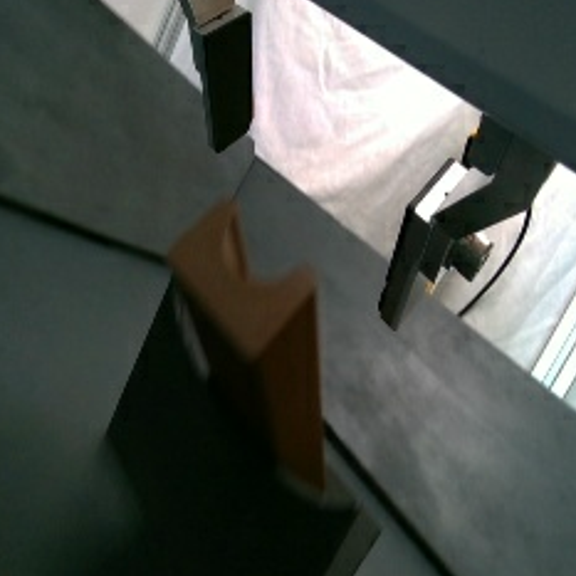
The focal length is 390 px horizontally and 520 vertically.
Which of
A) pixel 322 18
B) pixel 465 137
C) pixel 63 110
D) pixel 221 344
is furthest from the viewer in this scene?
pixel 322 18

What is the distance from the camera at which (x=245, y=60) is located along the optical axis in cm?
18.9

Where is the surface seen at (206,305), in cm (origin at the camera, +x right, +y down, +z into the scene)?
(-3.5, 0.6, 16.4)

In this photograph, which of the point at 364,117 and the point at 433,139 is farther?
the point at 364,117

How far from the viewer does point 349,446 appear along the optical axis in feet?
1.215

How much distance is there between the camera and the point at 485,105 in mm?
95

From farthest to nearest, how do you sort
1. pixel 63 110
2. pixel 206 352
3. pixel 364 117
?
pixel 364 117
pixel 63 110
pixel 206 352

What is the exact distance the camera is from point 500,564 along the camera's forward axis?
31.8 centimetres

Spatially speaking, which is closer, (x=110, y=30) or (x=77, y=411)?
(x=77, y=411)

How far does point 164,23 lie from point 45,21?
62.9 centimetres

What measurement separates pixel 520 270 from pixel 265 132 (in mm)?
471

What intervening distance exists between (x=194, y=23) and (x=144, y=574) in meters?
0.178

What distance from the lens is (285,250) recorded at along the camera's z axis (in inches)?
20.41

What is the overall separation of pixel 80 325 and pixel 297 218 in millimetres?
347

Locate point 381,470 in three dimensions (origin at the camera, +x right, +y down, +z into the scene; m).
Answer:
(0.086, 0.127, 0.358)

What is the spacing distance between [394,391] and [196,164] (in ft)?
1.089

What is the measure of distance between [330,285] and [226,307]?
1.085ft

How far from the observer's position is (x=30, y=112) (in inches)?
13.26

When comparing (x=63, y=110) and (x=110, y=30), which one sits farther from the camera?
(x=110, y=30)

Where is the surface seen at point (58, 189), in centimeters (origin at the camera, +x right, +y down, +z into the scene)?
(-21.3, -6.9, 35.0)

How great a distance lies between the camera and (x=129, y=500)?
0.592 feet

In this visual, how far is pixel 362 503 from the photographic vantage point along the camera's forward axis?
0.329m

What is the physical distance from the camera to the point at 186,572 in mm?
167
